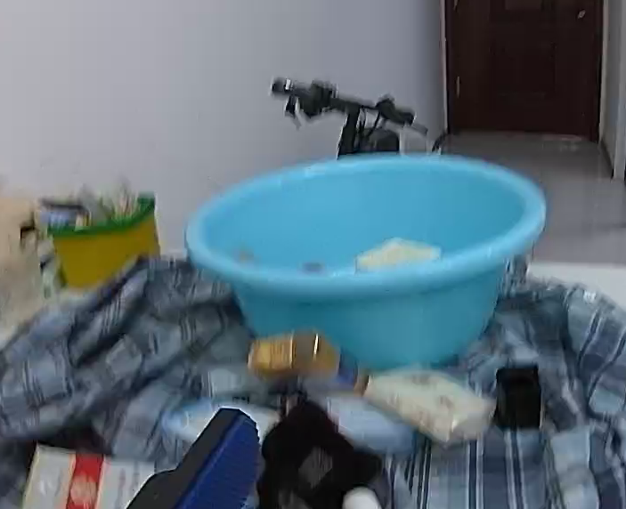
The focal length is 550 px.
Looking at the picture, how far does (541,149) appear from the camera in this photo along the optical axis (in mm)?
3652

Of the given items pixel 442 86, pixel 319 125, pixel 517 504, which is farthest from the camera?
pixel 442 86

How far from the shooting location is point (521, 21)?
356.9 centimetres

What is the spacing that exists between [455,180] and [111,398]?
383 millimetres

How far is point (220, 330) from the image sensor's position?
49.4 cm

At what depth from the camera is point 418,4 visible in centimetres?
309.4

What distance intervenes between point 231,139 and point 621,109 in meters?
2.60

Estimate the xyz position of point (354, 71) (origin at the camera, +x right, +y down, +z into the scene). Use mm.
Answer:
(158, -796, 2302)

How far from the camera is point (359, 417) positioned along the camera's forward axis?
1.165 ft

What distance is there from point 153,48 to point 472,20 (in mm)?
3232

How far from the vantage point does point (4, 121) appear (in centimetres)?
83.3

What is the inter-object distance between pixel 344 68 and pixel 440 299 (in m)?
1.99

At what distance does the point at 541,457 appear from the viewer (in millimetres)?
314

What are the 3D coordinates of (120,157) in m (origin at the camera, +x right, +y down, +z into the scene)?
(-0.425, -0.204, 1.127)

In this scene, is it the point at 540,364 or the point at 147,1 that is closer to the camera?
the point at 540,364

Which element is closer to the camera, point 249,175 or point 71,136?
point 71,136

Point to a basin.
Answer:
(365, 259)

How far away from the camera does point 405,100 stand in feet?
9.92
